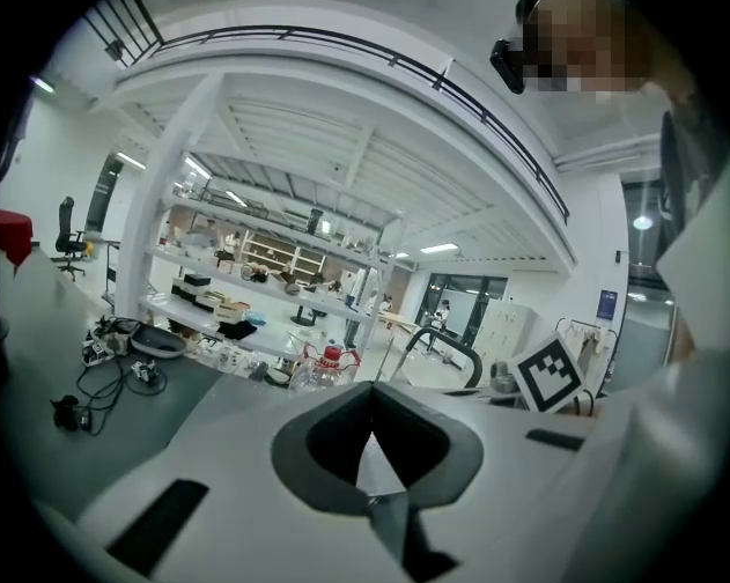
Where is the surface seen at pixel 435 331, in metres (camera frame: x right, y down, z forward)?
(0.400, 0.227, 0.935)

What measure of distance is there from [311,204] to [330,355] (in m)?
1.554

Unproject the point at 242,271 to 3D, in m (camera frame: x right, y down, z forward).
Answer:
(-0.870, -0.147, 1.095)

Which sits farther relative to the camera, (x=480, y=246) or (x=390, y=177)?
(x=480, y=246)

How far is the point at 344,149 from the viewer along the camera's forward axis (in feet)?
6.507

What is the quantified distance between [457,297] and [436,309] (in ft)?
2.437

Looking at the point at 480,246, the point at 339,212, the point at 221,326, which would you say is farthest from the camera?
the point at 480,246

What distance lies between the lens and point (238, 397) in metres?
0.742

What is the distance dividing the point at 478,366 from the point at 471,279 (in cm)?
472.4

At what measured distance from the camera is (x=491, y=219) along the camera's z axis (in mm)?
2044

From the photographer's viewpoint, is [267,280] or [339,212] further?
[339,212]

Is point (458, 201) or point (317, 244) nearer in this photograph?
point (317, 244)

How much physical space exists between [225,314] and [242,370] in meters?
0.573

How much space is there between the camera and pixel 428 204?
2.640 m

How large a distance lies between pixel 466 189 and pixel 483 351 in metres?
2.916

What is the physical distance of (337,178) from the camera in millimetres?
2743

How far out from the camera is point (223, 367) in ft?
4.044

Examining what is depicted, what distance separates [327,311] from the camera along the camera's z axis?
4.018ft

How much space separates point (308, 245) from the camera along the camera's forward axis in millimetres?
1652

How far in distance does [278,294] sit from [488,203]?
2.778m

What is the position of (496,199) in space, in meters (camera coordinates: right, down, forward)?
(1.461, -1.035, 1.536)

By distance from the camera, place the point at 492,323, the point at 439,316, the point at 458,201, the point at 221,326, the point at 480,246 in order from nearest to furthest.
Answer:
the point at 221,326 < the point at 458,201 < the point at 492,323 < the point at 480,246 < the point at 439,316

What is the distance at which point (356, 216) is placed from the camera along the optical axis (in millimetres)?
1687
